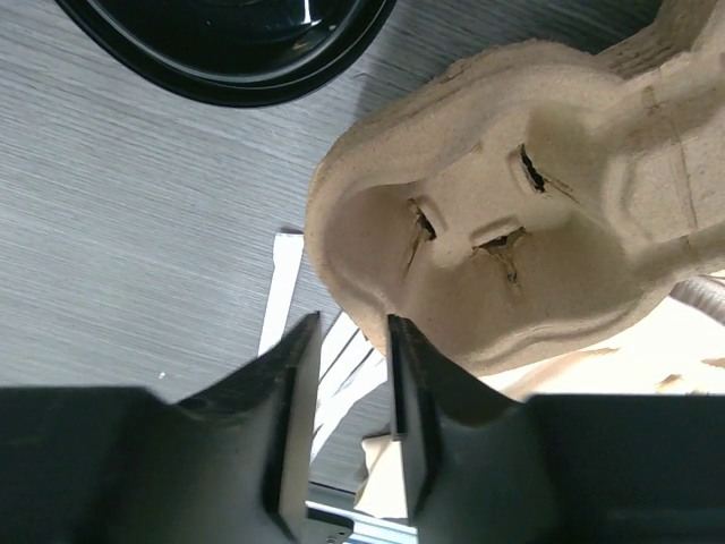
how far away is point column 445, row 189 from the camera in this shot Approximately 15 cm.
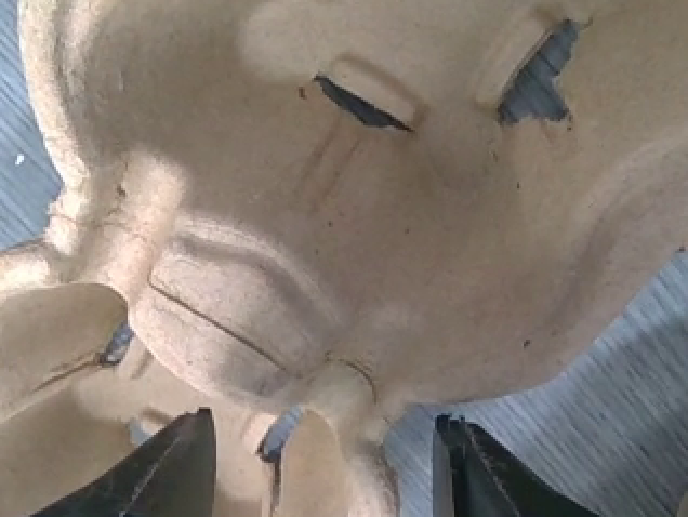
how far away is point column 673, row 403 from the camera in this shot Approximately 18 cm.
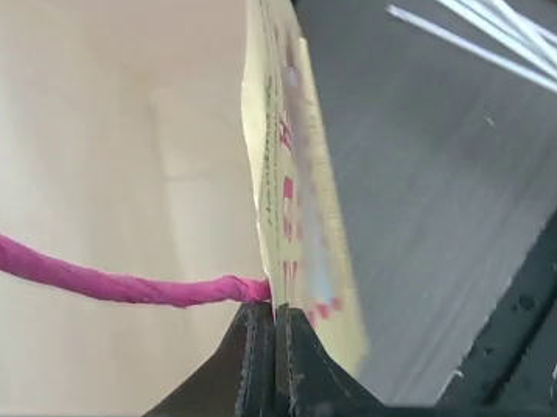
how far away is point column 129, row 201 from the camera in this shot Approximately 36 cm.
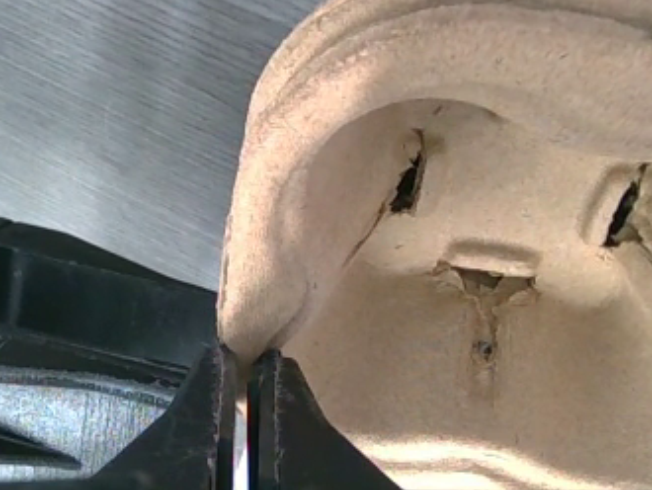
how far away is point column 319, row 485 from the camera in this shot Approximately 8 cm.
